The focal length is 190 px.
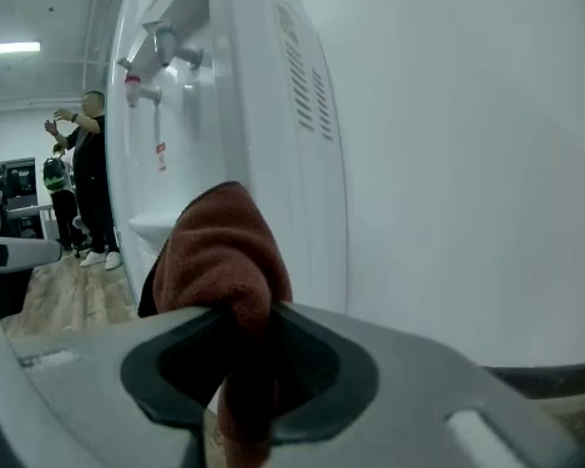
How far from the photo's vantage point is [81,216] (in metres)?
1.06

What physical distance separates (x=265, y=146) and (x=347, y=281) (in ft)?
1.08

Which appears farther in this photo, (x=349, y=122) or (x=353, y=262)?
(x=353, y=262)

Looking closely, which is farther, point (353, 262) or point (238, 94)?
point (353, 262)

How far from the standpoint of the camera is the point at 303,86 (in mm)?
203

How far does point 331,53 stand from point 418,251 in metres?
0.41

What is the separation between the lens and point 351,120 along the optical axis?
0.31 m

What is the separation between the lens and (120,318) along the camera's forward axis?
24.74 inches

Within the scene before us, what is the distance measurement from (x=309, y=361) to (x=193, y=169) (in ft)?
0.68

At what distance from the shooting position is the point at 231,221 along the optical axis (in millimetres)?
109

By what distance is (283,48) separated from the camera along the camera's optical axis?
0.522ft

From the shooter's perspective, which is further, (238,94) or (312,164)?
(312,164)

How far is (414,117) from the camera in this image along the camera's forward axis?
0.846 feet

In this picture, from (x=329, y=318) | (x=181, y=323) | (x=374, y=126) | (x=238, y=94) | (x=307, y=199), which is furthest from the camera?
(x=374, y=126)

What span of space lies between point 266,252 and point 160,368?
0.251 ft

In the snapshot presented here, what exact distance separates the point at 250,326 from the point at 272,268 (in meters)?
0.03

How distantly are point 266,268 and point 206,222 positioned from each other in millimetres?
45

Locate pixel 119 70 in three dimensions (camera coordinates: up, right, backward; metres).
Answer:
(0.655, -0.674, -0.376)

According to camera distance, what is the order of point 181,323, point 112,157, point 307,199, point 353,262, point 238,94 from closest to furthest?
point 181,323
point 238,94
point 307,199
point 353,262
point 112,157

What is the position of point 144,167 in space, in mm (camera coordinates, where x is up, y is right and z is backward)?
(110, -254, -247)

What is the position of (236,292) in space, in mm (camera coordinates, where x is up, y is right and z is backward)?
(-31, -28, -92)

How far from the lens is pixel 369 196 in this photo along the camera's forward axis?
0.34 meters

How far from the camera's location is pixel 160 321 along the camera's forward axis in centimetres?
6.6
